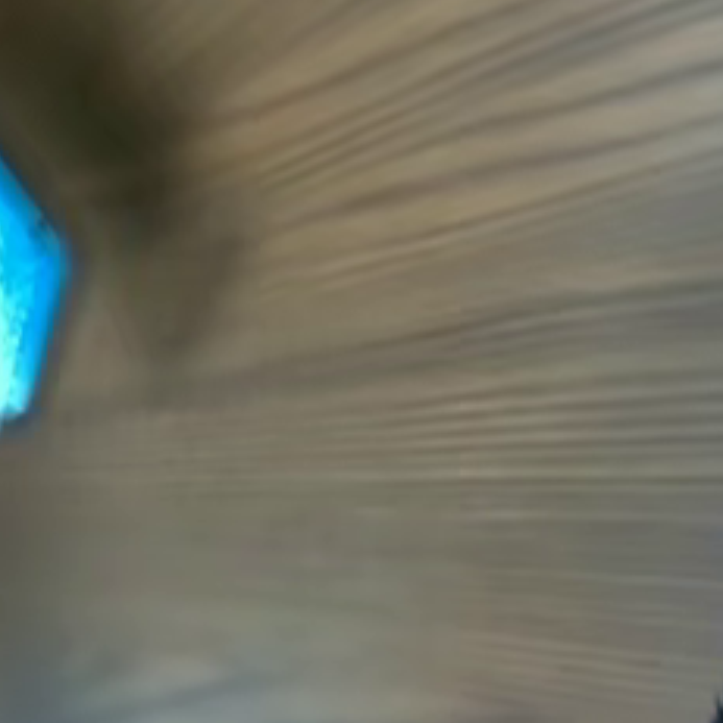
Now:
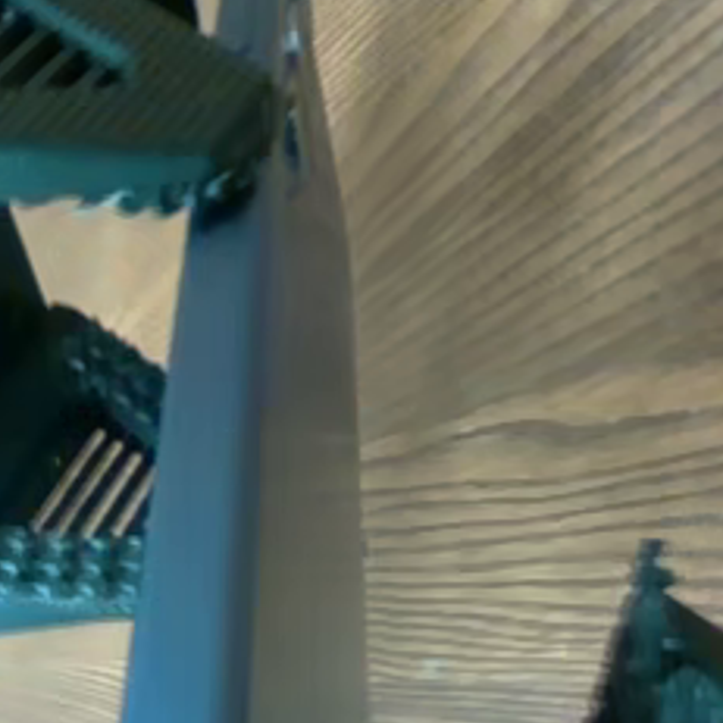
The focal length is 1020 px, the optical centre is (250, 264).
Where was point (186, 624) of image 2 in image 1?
moved
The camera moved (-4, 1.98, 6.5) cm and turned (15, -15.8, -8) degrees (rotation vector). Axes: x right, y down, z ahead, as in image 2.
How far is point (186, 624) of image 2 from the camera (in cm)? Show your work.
In image 1: it moved, so can't triangulate
Estimated depth ≈ 7.4 cm
